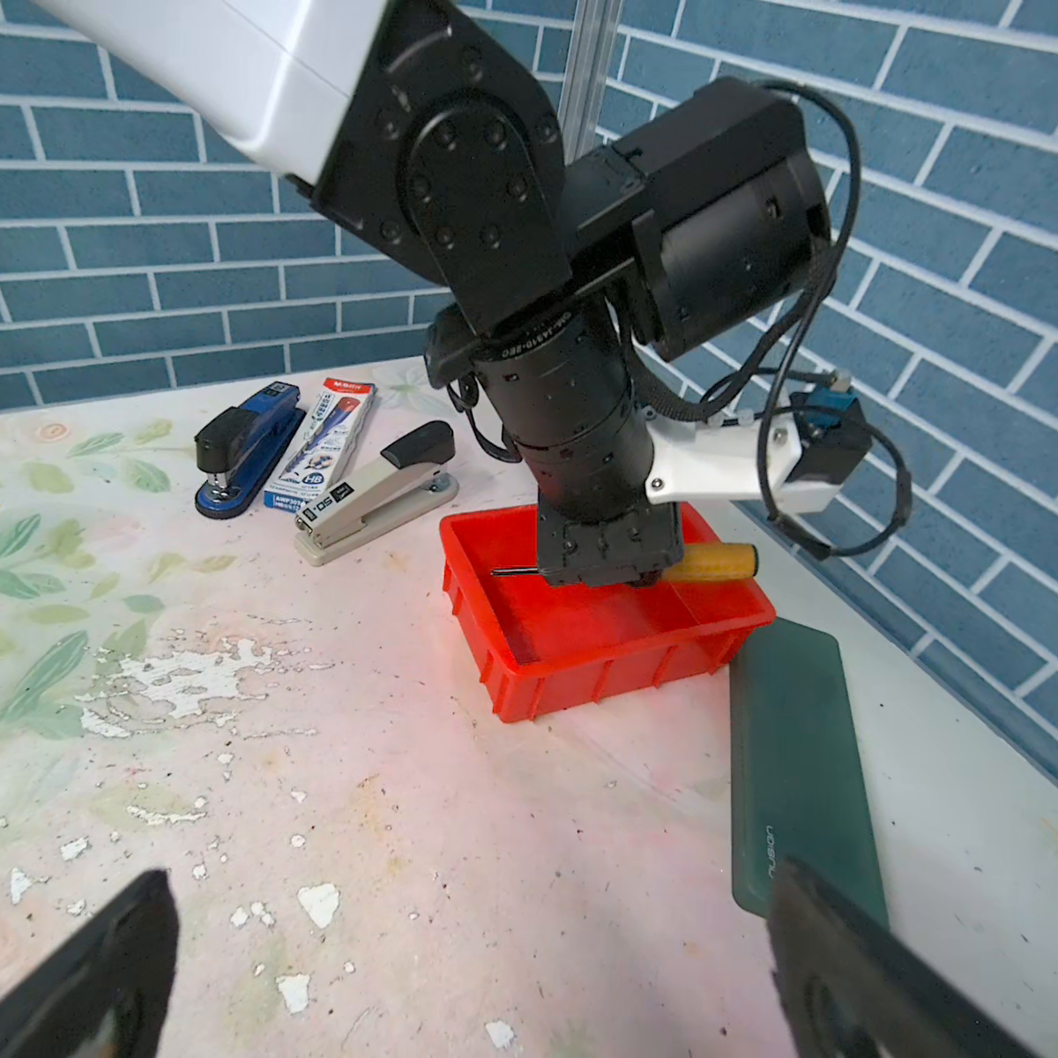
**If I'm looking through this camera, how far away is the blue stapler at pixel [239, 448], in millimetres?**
The blue stapler at pixel [239, 448] sits about 484 millimetres away.

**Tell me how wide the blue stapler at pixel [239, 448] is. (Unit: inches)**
It's about 2.6 inches across.

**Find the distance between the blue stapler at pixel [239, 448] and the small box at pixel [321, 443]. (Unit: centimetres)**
Approximately 7.4 centimetres.

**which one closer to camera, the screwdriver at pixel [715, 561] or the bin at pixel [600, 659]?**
The screwdriver, I think.

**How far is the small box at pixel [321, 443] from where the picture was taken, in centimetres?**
53.0 centimetres.

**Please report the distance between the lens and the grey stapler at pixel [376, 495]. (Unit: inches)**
Roughly 18.3 inches from the viewpoint.

